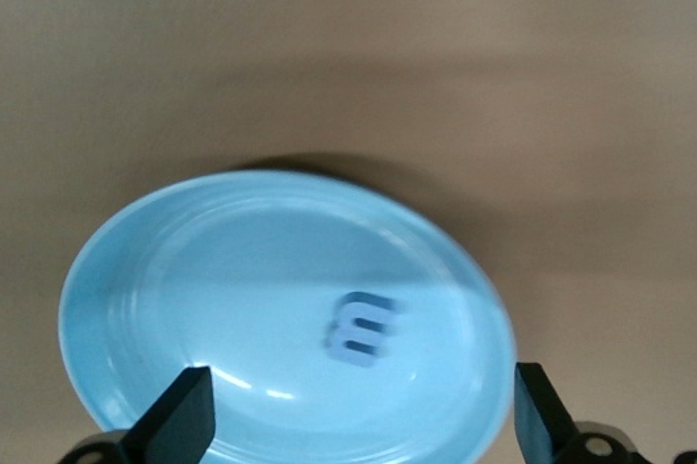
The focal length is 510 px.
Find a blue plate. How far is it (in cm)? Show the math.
Location: (212, 283)
Edges: (59, 331), (510, 331)
Span in pixels = 510 - 59 = 451 px
Actual span ≈ 19.1 cm
Depth = focal length × actual span / span in pixels = 510 × 19.1 / 451 = 21.6 cm
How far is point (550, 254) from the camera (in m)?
0.22
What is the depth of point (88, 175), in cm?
21.4
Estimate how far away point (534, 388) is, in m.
0.13
